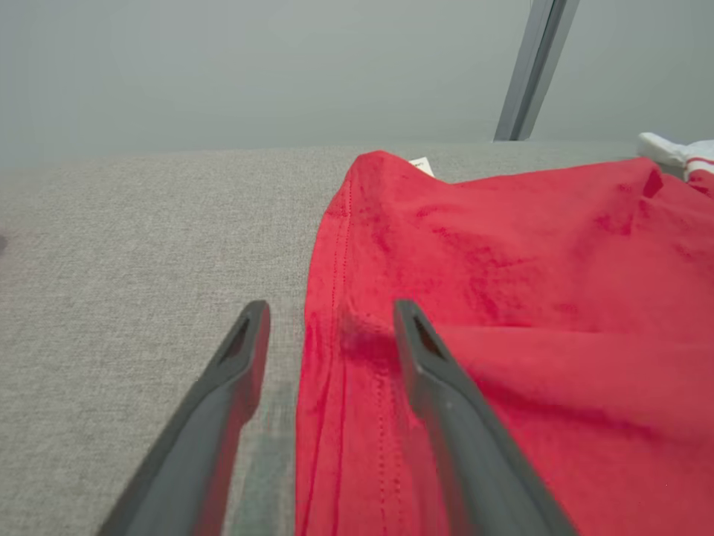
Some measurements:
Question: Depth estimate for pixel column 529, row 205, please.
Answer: 19.5 centimeters

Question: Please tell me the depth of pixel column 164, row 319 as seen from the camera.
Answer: 15.1 centimeters

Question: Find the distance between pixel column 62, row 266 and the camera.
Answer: 17.7 centimeters

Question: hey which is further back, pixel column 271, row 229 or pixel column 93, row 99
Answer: pixel column 93, row 99

